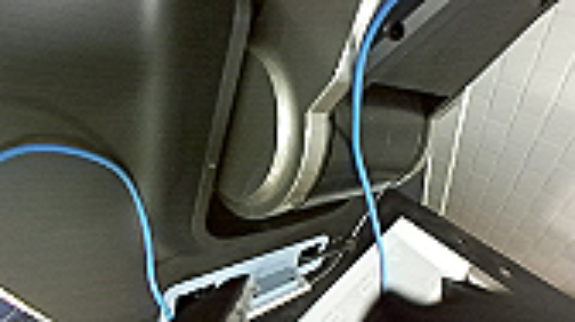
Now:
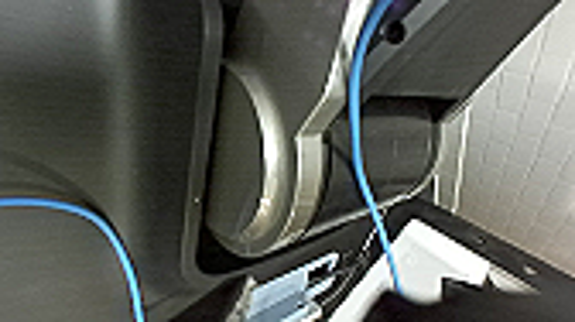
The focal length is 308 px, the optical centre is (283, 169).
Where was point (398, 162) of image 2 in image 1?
[390, 150]
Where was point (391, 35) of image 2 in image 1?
[393, 32]
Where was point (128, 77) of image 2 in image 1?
[162, 50]
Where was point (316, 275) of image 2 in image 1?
[307, 255]
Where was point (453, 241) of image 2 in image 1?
[437, 241]
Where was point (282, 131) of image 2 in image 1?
[294, 108]
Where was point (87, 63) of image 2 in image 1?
[129, 35]
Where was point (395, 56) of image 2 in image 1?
[395, 50]
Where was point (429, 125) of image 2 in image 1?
[420, 119]
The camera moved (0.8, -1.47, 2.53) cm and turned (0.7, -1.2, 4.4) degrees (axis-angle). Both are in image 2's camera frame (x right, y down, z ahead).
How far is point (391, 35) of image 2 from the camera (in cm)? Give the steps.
Same point in image 1: (393, 32)
Lens distortion: small
Corrected for the turn = (393, 32) rotated by (-0.7, 1.2, -4.4) degrees = (389, 27)
Parallax in y = 27 - 35 = -8 px, too small to triangulate
Depth by eye ≈ 12.3 cm
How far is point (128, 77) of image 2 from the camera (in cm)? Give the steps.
Same point in image 1: (162, 50)
Lens distortion: small
Corrected for the turn = (162, 50) rotated by (-0.7, 1.2, -4.4) degrees = (161, 65)
Parallax in x = 161 - 128 = 33 px
Pixels from centre = 161 - 283 = -122 px
Depth = (focal length · move right - pixels from centre · move ahead) / parallax = (308 · 0.8 - (-122) · 2.53) / 33 = (246.4 - (-308.66)) / 33 = 555.06 / 33 = 16.8 cm
